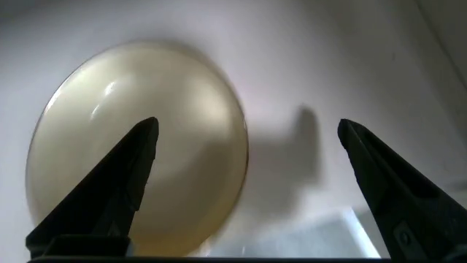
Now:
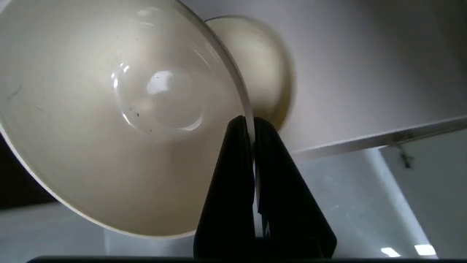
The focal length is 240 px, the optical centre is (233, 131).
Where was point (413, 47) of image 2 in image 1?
[392, 88]
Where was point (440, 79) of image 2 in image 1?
[430, 129]
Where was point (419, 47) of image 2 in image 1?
[400, 88]
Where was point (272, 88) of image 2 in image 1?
[221, 139]
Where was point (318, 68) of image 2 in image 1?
[280, 112]
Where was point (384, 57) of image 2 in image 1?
[360, 100]
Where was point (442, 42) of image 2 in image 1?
[425, 83]
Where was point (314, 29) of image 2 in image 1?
[272, 62]
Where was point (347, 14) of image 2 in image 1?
[310, 45]
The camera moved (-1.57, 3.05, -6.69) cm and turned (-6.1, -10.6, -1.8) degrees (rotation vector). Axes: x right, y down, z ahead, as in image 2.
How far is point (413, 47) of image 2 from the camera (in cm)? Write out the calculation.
In image 1: (392, 88)
Lens distortion: small
With the camera's turn undone = (392, 88) rotated by (6.1, 10.6, 1.8) degrees = (474, 58)
Parallax in x = 474 - 413 = 61 px
Pixels from centre = 474 - 233 = 241 px
Depth = (focal length * move right - pixels from centre * move ahead) / parallax = (240 * (-1.57) - 241 * (-6.69)) / 61 = (-376.8 - (-1612.29)) / 61 = 1235.49 / 61 = 20.3 cm
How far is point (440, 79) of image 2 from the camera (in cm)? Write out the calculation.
In image 1: (430, 129)
Lens distortion: small
With the camera's turn undone = (430, 129) rotated by (6.1, 10.6, 1.8) degrees = (521, 109)
Parallax in x = 521 - 440 = 81 px
Pixels from centre = 521 - 233 = 288 px
Depth = (focal length * move right - pixels from centre * move ahead) / parallax = (240 * (-1.57) - 288 * (-6.69)) / 81 = (-376.8 - (-1926.72)) / 81 = 1549.92 / 81 = 19.1 cm
